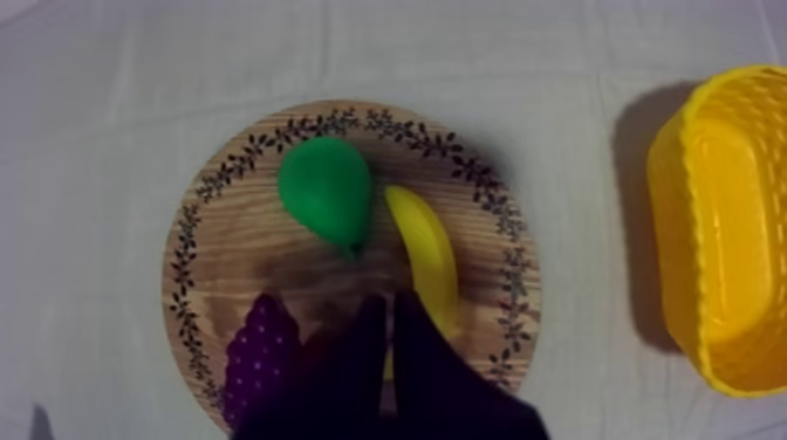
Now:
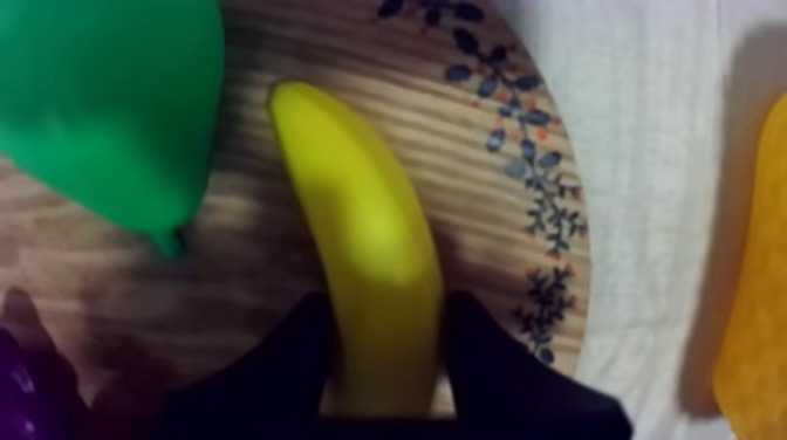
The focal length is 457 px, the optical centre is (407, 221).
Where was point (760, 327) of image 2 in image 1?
[666, 270]
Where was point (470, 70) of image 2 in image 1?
[461, 172]
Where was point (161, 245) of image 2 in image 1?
[348, 254]
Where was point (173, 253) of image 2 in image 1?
[353, 258]
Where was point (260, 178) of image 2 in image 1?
[387, 226]
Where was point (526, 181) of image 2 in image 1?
[493, 212]
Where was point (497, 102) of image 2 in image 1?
[474, 182]
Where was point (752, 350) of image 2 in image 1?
[667, 286]
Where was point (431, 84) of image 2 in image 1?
[447, 180]
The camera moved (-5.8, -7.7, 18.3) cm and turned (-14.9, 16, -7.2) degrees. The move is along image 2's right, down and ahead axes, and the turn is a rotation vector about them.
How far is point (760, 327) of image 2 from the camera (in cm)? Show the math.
Same point in image 1: (666, 270)
Lens distortion: too large to triangulate
Depth ~ 15.6 cm
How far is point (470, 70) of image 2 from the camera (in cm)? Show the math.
Same point in image 1: (461, 172)
Lens distortion: small
With the camera's turn undone = (461, 172) rotated by (14.9, -16, 7.2) degrees = (346, 44)
Disparity in x = 346 - 470 = -124 px
Pixels from centre = 346 - 407 = -61 px
Depth = (focal length * move right - pixels from centre * move ahead) / disparity = (457 * (-5.8) - (-61) * 18.3) / (-124) = (-2650.6 - (-1116.3)) / (-124) = -1534.3 / (-124) = 12.4 cm
